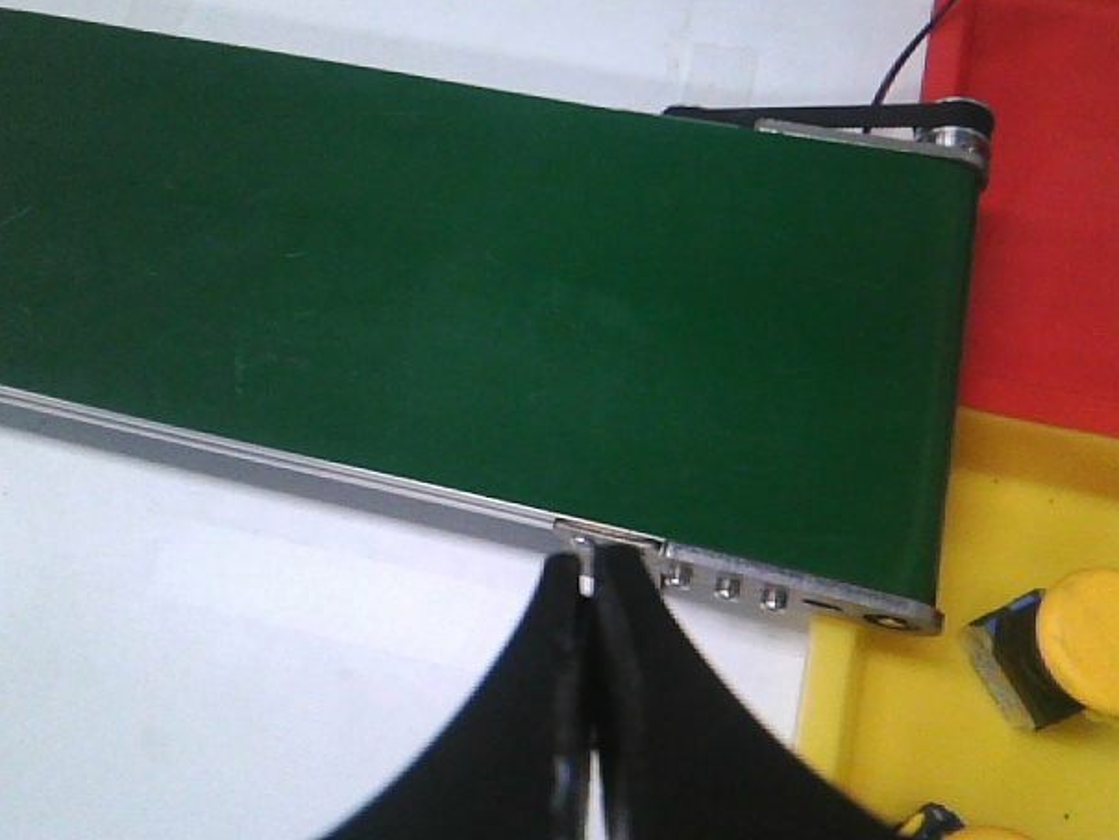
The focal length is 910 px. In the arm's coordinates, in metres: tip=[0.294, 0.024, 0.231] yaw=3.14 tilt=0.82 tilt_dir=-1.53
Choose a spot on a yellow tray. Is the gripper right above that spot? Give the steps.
Yellow tray: at (899, 724)
Going straight down, the gripper lands at: (632, 731)
Offset right in the image: about 0.089 m
Offset up in the image: about 0.006 m
Image right, in the arm's axes = (cos(yaw), sin(yaw)) = (cos(3.14), sin(3.14)) = (-1.000, 0.002)
Image up, in the arm's axes = (-sin(yaw), cos(yaw)) = (-0.002, -1.000)
Move = offset right * image right + offset up * image up = 0.089 * (-1.000, 0.002) + 0.006 * (-0.002, -1.000) = (-0.089, -0.006) m
Target = tip + move = (0.294, 0.024) + (-0.089, -0.006) = (0.205, 0.018) m
Length of the move = sqrt((-0.089)^2 + (-0.006)^2) = 0.089 m
Lined up (within 0.02 m)? 0.089 >= 0.02, so no
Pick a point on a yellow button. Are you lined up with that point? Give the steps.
Yellow button: at (1110, 631)
Going straight down, the gripper lands at: (632, 731)
Offset right in the image: about 0.128 m
Offset up in the image: about 0.021 m
Image right, in the arm's axes = (cos(yaw), sin(yaw)) = (cos(3.14), sin(3.14)) = (-1.000, 0.002)
Image up, in the arm's axes = (-sin(yaw), cos(yaw)) = (-0.002, -1.000)
Move = offset right * image right + offset up * image up = 0.128 * (-1.000, 0.002) + 0.021 * (-0.002, -1.000) = (-0.128, -0.021) m
Target = tip + move = (0.294, 0.024) + (-0.128, -0.021) = (0.166, 0.003) m
Length of the move = sqrt((-0.128)^2 + (-0.021)^2) = 0.130 m
Lined up (within 0.02 m)? 0.130 >= 0.02, so no
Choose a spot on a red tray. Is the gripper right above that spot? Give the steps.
Red tray: at (1064, 39)
Going straight down, the gripper lands at: (632, 731)
Offset right in the image: about 0.204 m
Offset up in the image: about 0.288 m
Image right, in the arm's axes = (cos(yaw), sin(yaw)) = (cos(3.14), sin(3.14)) = (-1.000, 0.002)
Image up, in the arm's axes = (-sin(yaw), cos(yaw)) = (-0.002, -1.000)
Move = offset right * image right + offset up * image up = 0.204 * (-1.000, 0.002) + 0.288 * (-0.002, -1.000) = (-0.205, -0.288) m
Target = tip + move = (0.294, 0.024) + (-0.205, -0.288) = (0.089, -0.264) m
Length of the move = sqrt((-0.205)^2 + (-0.288)^2) = 0.354 m
Lined up (within 0.02 m)? 0.354 >= 0.02, so no
